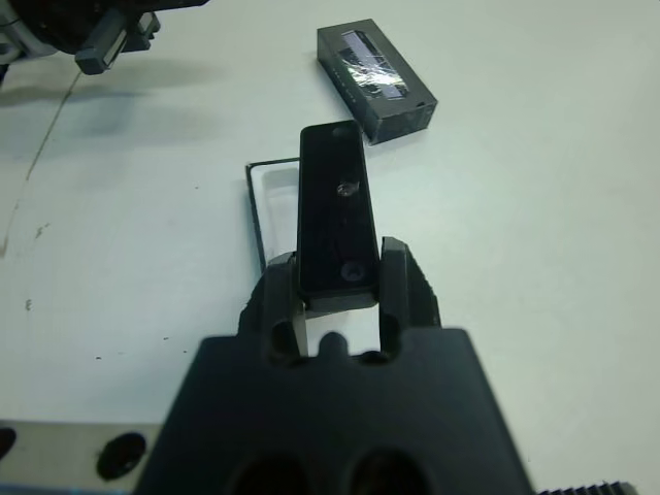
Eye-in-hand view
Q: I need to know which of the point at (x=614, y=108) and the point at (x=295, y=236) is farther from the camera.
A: the point at (x=614, y=108)
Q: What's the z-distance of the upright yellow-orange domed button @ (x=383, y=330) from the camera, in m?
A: I can't find the upright yellow-orange domed button in this picture.
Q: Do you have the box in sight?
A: yes
